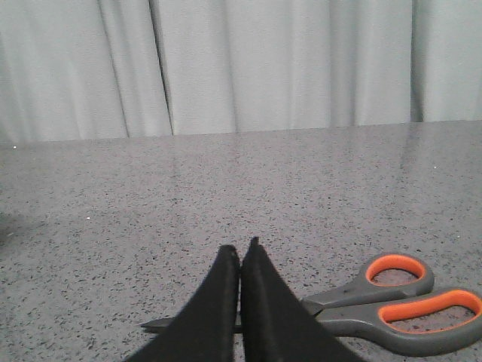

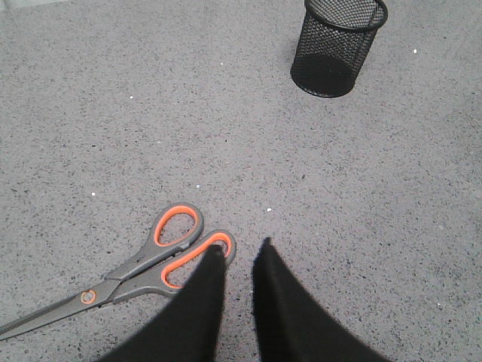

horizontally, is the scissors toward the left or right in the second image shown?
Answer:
Left.
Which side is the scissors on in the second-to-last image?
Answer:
Right.
